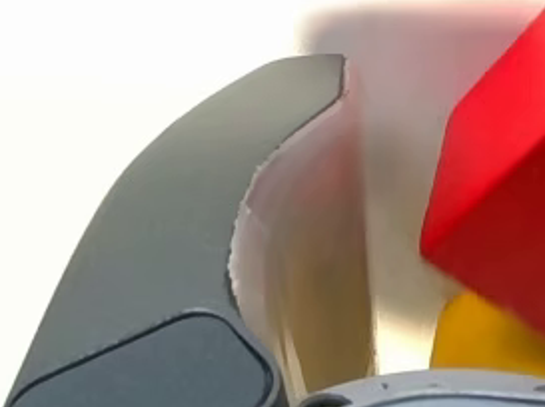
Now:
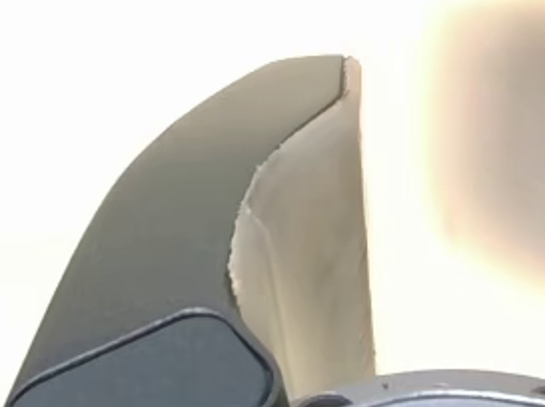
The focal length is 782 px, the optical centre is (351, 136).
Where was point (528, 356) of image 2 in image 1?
out of view
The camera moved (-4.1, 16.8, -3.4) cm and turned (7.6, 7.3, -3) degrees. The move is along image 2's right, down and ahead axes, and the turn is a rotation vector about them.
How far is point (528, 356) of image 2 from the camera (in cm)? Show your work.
Match in image 1: out of view, so can't triangulate
Depth ≈ 29.0 cm
